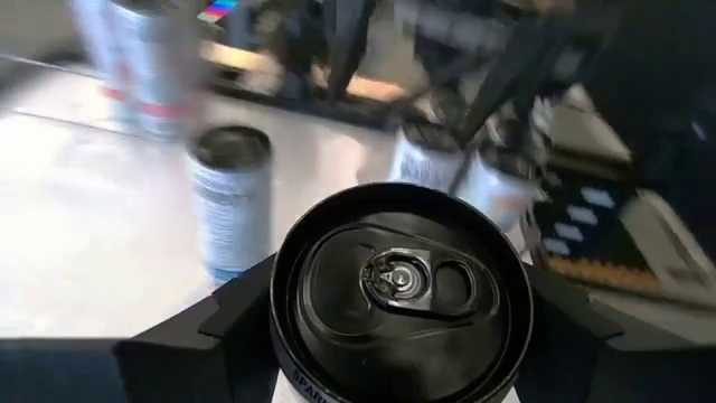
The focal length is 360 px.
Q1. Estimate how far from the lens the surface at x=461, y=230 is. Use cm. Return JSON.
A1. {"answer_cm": 9.1}

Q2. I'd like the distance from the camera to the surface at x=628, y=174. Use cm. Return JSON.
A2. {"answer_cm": 61.4}

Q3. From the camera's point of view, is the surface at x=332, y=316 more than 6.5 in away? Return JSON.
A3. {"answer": false}

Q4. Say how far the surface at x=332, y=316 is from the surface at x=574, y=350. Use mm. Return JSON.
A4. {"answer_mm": 46}

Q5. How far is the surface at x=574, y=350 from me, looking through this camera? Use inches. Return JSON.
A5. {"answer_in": 2.6}

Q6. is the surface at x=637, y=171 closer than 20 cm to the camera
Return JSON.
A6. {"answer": false}

